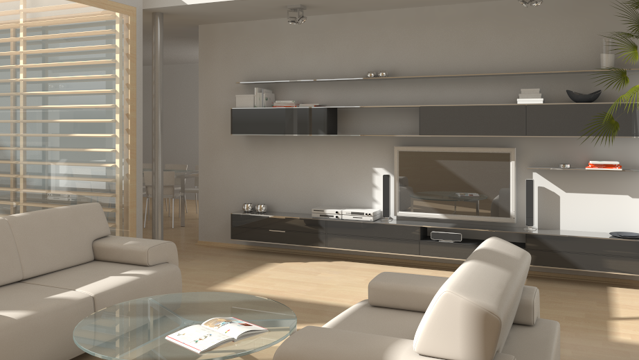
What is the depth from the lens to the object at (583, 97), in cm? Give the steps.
Edge pixels: (566, 92), (601, 92)
True size across the view ≈ 32.4 cm
Size in the image = 601 - 566 = 35 px
Focal length ≈ 610 px
Depth = focal length * true size / size in the image = 610 * 32.4 / 35 = 564.7 cm
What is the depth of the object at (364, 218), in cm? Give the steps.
Edge pixels: (341, 217), (381, 217)
True size across the view ≈ 43.0 cm
Size in the image = 381 - 341 = 40 px
Depth = focal length * true size / size in the image = 610 * 43.0 / 40 = 655.8 cm
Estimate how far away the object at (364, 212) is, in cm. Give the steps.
Edge pixels: (341, 212), (381, 212)
True size across the view ≈ 42.4 cm
Size in the image = 381 - 341 = 40 px
Depth = focal length * true size / size in the image = 610 * 42.4 / 40 = 646.6 cm
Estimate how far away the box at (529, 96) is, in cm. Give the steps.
Edge pixels: (518, 96), (542, 96)
True size across the view ≈ 22.4 cm
Size in the image = 542 - 518 = 24 px
Depth = focal length * true size / size in the image = 610 * 22.4 / 24 = 569.3 cm
